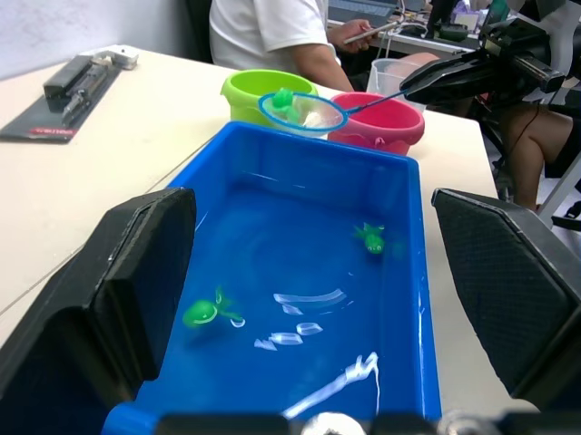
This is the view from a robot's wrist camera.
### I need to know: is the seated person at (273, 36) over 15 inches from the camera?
Yes.

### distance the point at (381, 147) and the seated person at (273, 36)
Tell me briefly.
About 24.6 inches, straight-line.

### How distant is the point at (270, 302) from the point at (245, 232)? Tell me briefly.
About 3.3 inches apart.

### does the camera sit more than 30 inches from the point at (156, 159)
No.

